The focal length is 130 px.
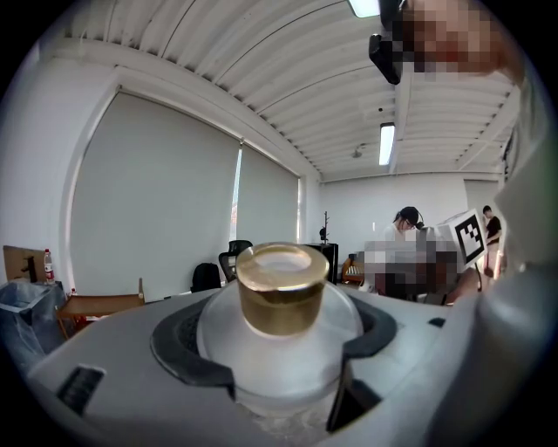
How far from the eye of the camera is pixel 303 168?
10.326 feet

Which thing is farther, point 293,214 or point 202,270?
point 293,214

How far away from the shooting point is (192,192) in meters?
1.35

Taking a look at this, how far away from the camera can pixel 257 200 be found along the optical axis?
86.38 inches

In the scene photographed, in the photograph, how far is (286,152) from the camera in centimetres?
250.9

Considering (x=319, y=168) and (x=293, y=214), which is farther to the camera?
(x=319, y=168)

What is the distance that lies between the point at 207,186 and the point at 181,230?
611mm

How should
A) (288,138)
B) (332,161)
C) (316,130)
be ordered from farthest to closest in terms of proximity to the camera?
(332,161) > (288,138) > (316,130)

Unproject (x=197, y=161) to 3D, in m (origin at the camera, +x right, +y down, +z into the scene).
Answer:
(-0.998, -0.758, 1.368)

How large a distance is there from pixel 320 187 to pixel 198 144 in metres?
3.63

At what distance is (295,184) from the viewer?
3.24 meters

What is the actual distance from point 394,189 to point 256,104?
388.4 centimetres

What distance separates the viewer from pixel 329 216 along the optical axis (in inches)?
153.85

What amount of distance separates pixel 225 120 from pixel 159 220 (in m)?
1.53

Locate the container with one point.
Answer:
(279,301)

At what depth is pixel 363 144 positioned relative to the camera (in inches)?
88.49

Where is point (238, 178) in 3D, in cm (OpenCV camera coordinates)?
(-61.6, -68.6, 187.4)

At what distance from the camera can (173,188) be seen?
45.83 inches
